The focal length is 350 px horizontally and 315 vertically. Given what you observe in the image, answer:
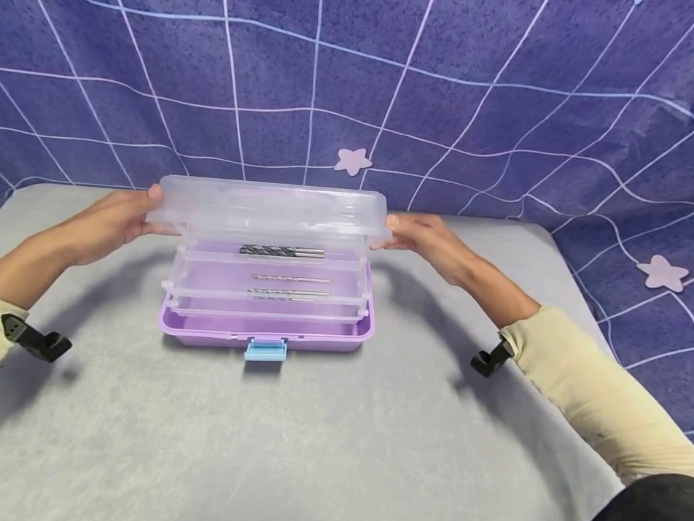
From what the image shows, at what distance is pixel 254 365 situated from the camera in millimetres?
459

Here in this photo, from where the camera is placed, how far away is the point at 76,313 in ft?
1.54

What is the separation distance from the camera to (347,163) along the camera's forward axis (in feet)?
1.93

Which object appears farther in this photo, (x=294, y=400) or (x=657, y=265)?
(x=657, y=265)

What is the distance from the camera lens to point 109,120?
0.50 meters

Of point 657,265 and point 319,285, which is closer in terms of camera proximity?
point 319,285

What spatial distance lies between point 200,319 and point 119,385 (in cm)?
12.5

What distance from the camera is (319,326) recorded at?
48.7 centimetres

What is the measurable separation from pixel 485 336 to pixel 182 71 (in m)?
0.57

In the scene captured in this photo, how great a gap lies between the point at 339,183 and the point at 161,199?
34.2 cm

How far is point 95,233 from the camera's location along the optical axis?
343 millimetres

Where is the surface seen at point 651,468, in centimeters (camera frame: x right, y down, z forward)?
(26.0, 19.6, 30.6)

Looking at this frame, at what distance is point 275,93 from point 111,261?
37.6 centimetres

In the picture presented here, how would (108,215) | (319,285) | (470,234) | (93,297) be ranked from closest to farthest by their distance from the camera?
(108,215)
(319,285)
(93,297)
(470,234)

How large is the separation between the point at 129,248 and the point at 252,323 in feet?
0.85

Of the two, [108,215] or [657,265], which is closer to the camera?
[108,215]

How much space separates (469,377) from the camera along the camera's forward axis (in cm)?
49.4

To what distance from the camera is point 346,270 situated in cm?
44.9

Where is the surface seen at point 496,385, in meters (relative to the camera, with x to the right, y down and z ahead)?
(0.208, 0.193, 0.492)

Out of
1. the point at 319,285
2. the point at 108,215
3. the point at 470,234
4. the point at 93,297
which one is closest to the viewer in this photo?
the point at 108,215

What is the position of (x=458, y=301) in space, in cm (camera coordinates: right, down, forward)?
(18.2, 7.4, 57.6)

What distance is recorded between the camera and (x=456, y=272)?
427 millimetres

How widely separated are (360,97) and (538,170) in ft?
1.07
